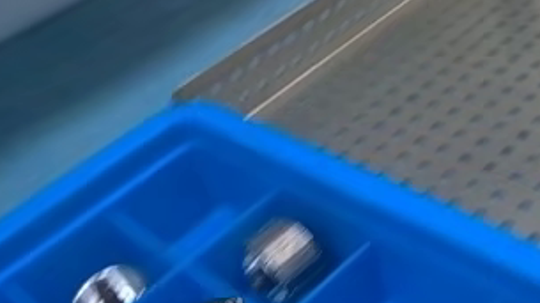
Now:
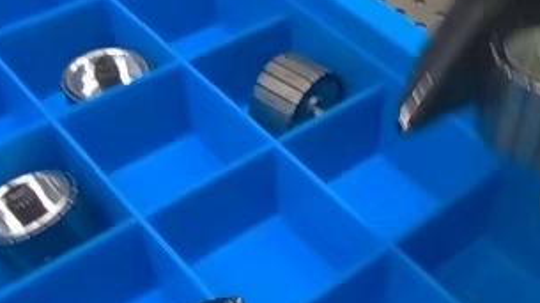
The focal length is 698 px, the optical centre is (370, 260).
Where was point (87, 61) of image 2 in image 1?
out of view
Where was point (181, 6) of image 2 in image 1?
out of view
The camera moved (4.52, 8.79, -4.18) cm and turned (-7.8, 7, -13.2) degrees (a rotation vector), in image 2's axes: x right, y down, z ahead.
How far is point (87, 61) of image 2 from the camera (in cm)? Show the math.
Match in image 1: out of view, so can't triangulate
Estimated depth ≈ 26.5 cm
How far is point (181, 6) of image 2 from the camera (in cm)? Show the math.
Match in image 1: out of view, so can't triangulate
Estimated depth ≈ 30.4 cm
